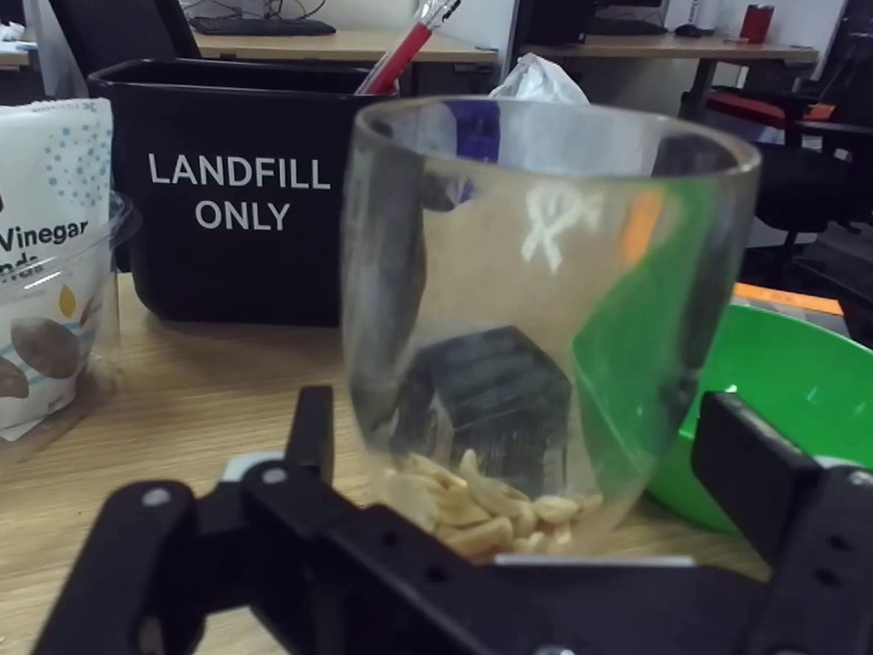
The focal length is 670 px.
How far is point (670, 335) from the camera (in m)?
0.121
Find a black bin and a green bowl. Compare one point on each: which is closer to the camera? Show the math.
Black bin: at (231, 142), depth ≈ 39.9 cm
Green bowl: at (828, 392), depth ≈ 34.9 cm
Depths: 34.9 < 39.9
Answer: green bowl
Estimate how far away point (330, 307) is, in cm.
47.3
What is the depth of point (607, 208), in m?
0.103
